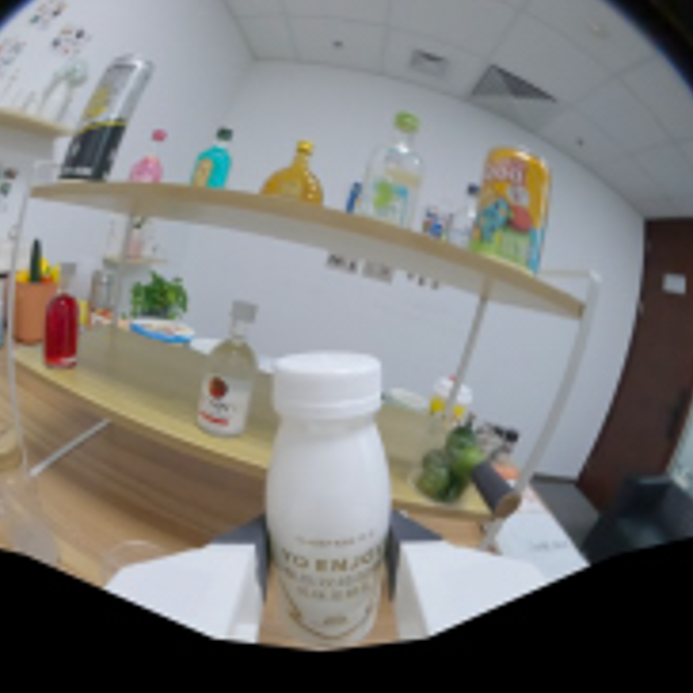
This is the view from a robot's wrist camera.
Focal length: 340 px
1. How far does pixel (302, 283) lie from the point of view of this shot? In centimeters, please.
200.9 cm.
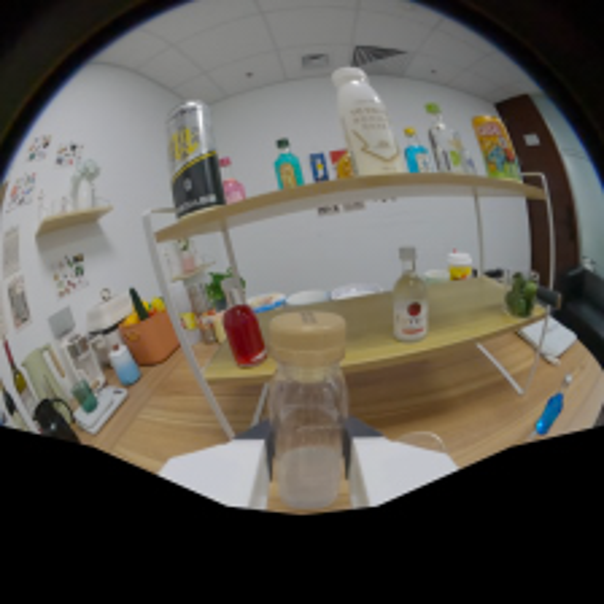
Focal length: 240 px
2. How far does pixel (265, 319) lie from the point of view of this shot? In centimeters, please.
39.1 cm.
